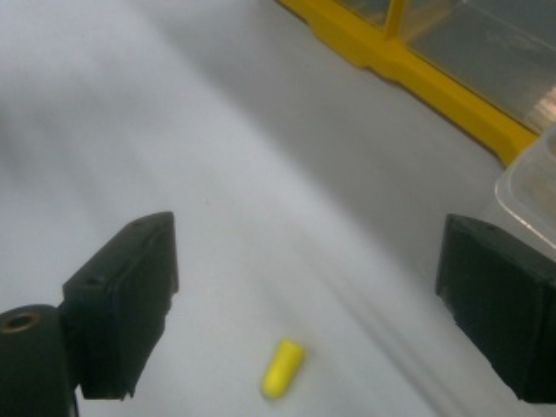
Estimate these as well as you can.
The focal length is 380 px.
> The point at [553, 221] is how far from the camera?
10.0 cm
> Where along the depth axis is the point at [377, 344], counting from the camera?
17.4 cm
> Relative to the camera, is the point at [311, 61] farther off than the small yellow plug seen at [282, 369]? Yes or no?
yes
> what's the real distance the small yellow plug seen at [282, 369] to the point at [311, 61]
20.6 cm
